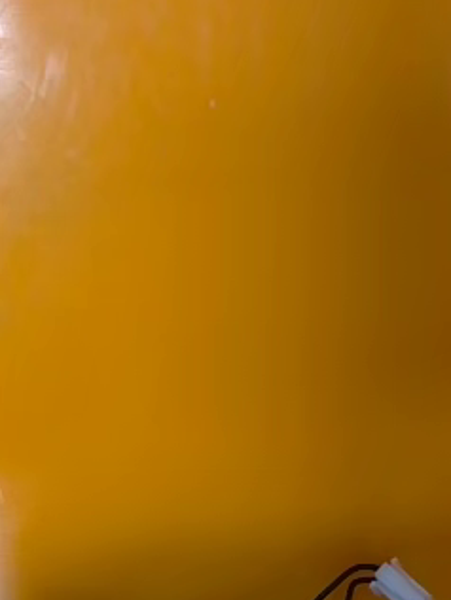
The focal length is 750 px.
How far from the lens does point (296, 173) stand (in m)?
0.10

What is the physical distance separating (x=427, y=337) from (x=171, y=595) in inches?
2.09

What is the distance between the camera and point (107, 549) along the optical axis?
4.19 inches

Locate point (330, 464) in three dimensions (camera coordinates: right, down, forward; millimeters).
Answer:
(15, 24, 107)

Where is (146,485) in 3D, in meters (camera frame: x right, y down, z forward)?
(-0.011, 0.026, 0.104)

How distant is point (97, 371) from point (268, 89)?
0.139 ft

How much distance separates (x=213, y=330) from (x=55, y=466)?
29 millimetres

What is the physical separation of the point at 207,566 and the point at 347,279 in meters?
0.05

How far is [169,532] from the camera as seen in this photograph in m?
0.11

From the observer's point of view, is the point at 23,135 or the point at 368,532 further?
the point at 368,532

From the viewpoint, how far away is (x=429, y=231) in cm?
9.9

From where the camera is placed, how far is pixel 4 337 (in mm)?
96

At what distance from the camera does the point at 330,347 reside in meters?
0.10

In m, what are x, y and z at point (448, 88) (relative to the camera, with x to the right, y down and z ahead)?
(0.028, -0.027, 0.094)

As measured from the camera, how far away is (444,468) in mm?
109

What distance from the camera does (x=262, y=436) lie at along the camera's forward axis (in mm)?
104

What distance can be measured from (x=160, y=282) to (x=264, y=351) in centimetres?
1.7

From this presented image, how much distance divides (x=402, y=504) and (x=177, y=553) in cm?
3.4

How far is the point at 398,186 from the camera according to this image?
3.82 inches
